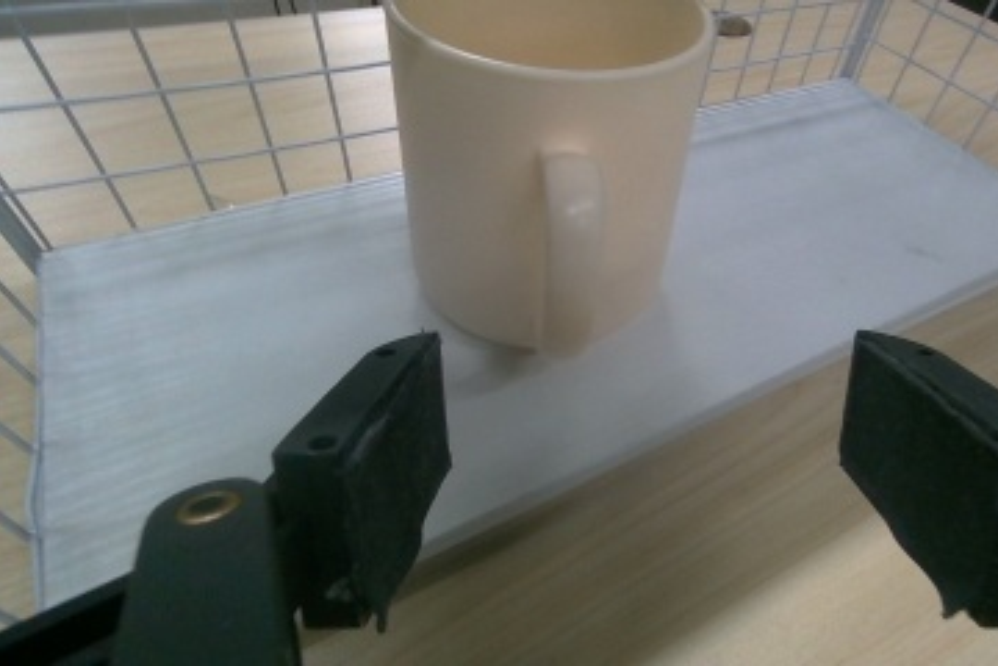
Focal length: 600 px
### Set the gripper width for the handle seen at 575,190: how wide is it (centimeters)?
1.1 cm

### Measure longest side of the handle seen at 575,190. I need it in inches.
1.9 in

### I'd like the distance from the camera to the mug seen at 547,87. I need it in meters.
0.126 m

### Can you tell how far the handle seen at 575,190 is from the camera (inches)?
4.8 in

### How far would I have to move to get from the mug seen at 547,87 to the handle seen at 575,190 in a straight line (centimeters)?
2.3 cm

